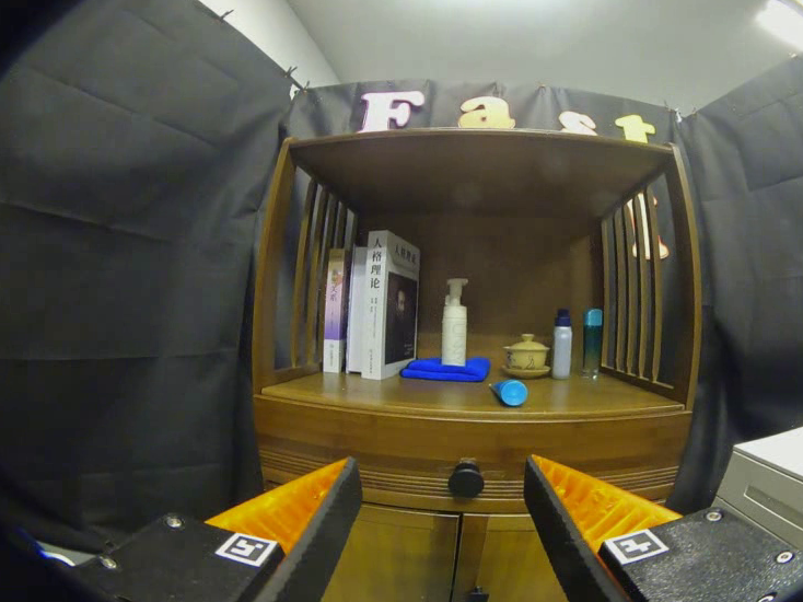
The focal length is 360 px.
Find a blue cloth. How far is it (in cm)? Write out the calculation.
Location: (422, 369)
Edges: (403, 369), (488, 369)
Size in pixels = 488 - 403 = 85 px
Physical size: about 14.1 cm
Distance from the camera = focal length * physical size / size in pixels = 360 * 14.1 / 85 = 59.7 cm
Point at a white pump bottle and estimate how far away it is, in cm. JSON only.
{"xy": [456, 314], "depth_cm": 63.2}
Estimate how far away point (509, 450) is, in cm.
35.5
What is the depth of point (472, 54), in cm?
180.5
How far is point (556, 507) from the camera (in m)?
0.097
